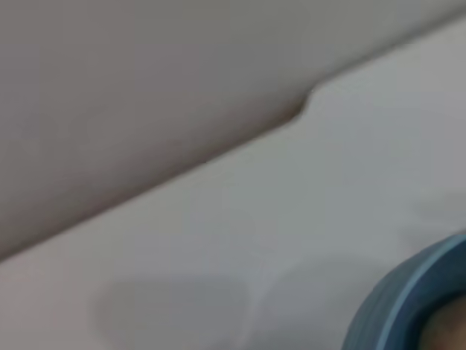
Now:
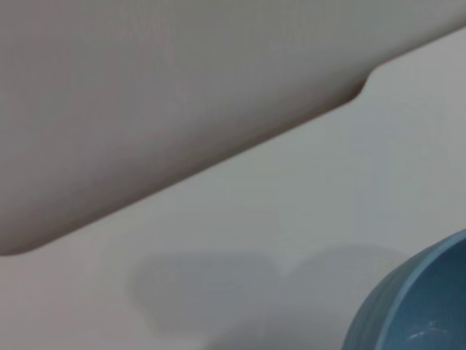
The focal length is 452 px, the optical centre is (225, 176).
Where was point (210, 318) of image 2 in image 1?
[145, 334]
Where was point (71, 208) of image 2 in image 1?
[3, 223]
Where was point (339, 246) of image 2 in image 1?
[278, 255]
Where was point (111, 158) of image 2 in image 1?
[44, 170]
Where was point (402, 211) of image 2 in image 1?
[340, 220]
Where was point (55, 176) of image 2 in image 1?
out of view
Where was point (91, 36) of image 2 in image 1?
[13, 44]
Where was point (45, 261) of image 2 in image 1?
out of view
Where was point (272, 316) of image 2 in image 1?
[209, 329]
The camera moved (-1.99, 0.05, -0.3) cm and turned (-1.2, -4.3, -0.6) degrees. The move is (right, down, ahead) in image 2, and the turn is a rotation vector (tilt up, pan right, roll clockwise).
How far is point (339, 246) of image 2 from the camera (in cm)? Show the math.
In image 1: (278, 255)
Lens distortion: small
Corrected for the turn = (278, 255) rotated by (1.2, 4.3, 0.6) degrees = (312, 247)
Disparity in x = 312 - 339 = -27 px
Pixels from centre = 312 - 225 = 87 px
Depth = (focal length × move right - pixels from centre × move ahead) / disparity = (452 × (-1.99) - 87 × (-0.3)) / (-27) = (-899.48 - (-26.1)) / (-27) = -873.38 / (-27) = 32.3 cm
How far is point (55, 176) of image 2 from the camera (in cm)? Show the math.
In image 1: out of view, so can't triangulate
Estimated depth ≈ 33.2 cm
